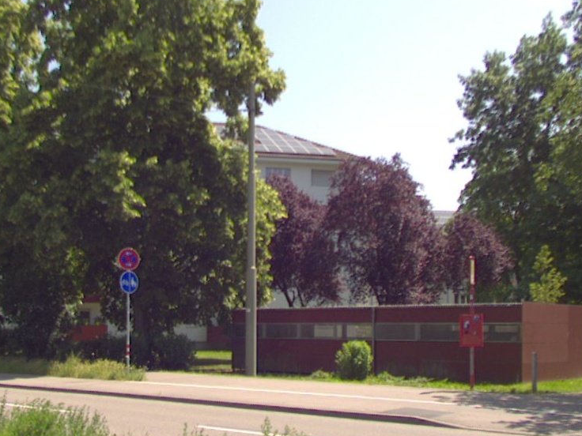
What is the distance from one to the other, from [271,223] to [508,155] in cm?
2997

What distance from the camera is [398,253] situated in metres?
36.6

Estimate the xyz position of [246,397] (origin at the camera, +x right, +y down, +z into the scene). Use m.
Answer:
(-0.99, 3.87, 17.24)

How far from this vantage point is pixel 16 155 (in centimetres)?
2678

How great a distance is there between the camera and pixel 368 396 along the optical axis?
17670 mm

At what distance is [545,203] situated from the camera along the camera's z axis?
167ft

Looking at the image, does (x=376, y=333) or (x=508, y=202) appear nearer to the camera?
(x=376, y=333)

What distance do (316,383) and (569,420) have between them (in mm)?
9953

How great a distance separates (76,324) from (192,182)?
7682 mm

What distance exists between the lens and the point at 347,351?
71.6ft

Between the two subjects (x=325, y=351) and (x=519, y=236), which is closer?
(x=325, y=351)

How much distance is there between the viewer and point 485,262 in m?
38.9

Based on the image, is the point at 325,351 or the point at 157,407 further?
the point at 325,351

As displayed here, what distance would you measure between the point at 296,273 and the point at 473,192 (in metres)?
27.5

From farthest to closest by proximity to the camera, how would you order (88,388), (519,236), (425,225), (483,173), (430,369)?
(483,173) > (519,236) > (425,225) > (430,369) > (88,388)

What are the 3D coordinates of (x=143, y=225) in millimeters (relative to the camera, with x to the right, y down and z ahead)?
(-5562, 253, 29511)

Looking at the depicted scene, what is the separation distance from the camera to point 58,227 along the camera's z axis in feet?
82.1

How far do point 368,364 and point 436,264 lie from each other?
22.7 m

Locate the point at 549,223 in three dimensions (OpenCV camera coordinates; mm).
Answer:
(15266, 490, 49313)

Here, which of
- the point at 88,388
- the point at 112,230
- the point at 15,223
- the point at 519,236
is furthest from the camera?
the point at 519,236

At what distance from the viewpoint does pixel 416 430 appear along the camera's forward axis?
1290cm

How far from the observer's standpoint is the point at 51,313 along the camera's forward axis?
29.6 meters

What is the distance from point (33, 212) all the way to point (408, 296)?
59.0ft
